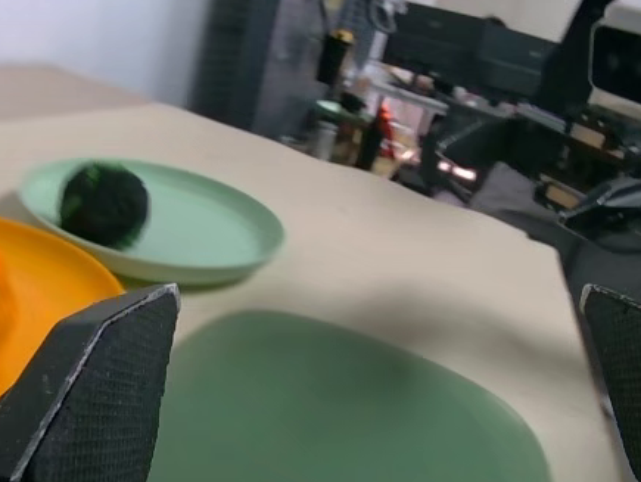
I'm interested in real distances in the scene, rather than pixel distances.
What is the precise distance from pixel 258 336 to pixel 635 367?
0.900ft

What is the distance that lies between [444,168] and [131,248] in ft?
0.701

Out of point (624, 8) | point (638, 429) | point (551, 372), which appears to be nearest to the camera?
point (638, 429)

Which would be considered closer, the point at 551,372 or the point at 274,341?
the point at 274,341

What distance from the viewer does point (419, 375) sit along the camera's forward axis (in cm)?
35.5

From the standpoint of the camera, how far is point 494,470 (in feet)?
0.955

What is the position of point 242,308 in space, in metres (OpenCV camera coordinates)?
(-0.050, 0.043, 0.371)

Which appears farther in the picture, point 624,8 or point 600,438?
point 600,438

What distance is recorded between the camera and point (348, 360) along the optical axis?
0.346m

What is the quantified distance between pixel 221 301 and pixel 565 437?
0.736 ft

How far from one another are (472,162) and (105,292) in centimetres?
21.2

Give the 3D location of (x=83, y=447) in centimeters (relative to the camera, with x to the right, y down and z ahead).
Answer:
(-2.7, 2.3, 6.5)

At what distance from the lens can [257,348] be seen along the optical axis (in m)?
0.331

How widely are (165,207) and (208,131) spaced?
319 mm

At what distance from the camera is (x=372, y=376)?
338 millimetres

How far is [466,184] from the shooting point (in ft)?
1.064

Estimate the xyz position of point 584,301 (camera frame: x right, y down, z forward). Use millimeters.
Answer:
(47, 11, 103)

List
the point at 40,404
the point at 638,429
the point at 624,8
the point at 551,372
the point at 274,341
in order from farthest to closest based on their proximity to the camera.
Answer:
the point at 551,372
the point at 274,341
the point at 624,8
the point at 638,429
the point at 40,404

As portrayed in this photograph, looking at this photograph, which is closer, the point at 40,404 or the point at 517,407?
the point at 40,404

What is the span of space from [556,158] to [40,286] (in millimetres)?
293

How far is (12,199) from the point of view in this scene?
1.376 ft

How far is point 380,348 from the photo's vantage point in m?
0.371

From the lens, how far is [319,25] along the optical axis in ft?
4.324
